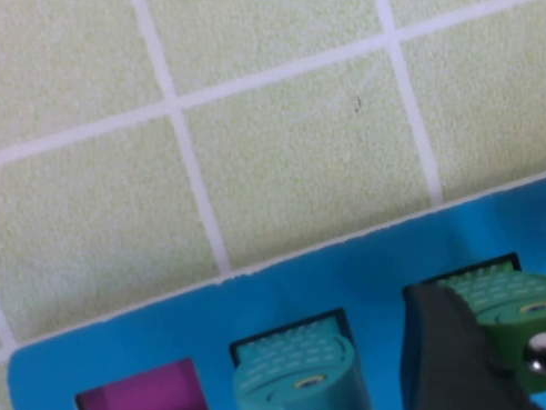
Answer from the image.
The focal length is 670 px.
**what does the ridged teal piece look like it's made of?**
plastic

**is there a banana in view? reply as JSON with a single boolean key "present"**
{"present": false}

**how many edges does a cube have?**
12 edges

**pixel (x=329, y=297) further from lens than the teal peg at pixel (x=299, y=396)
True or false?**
True.

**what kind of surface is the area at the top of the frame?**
pale tiles with white lines

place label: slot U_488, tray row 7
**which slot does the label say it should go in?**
U_488

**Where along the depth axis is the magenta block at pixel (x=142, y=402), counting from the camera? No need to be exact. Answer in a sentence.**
In this image, the depth of the magenta block at pixel (x=142, y=402) is roughly 14 centimetres.

